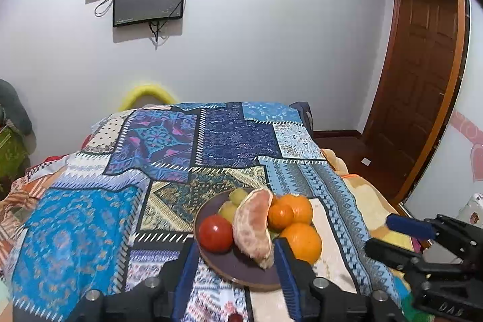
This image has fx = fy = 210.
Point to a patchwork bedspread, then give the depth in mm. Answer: (169,162), 436 mm
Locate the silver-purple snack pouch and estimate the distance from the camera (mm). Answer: not in this picture
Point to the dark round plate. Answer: (237,271)
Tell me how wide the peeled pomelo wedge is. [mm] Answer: 47
